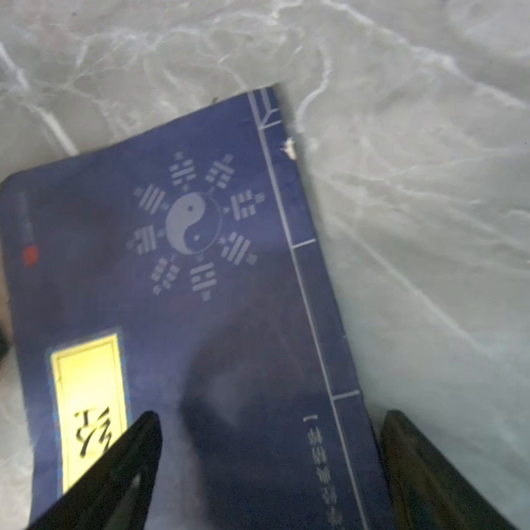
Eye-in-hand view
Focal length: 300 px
If the navy book had to be moved to sit on the centre marker, should it go right or left?
1) right
2) left
=> 1
Which side should I shove the navy book from, left or right, so it slides out of the frame across the more distant side edge?
1) right
2) left
=> 2
